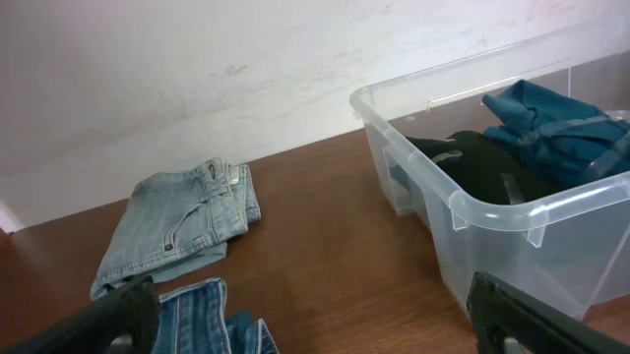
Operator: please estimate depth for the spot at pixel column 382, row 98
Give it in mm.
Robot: ~382 mm
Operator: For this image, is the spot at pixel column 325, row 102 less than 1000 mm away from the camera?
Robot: yes
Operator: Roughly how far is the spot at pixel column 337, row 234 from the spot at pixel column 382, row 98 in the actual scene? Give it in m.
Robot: ~0.17 m
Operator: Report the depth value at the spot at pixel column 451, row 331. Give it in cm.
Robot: ~25 cm
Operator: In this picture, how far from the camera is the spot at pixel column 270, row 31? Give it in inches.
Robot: ~21 in
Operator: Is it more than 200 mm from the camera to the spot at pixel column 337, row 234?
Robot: yes
